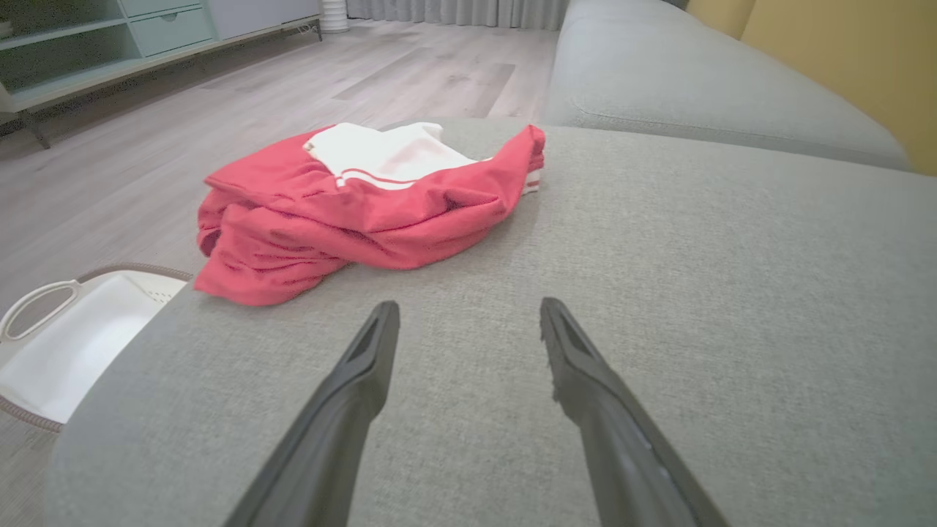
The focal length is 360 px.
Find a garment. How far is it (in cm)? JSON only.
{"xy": [290, 224], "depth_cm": 19.5}
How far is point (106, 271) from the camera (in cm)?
52.9
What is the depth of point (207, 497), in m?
0.143
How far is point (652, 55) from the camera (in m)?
0.726
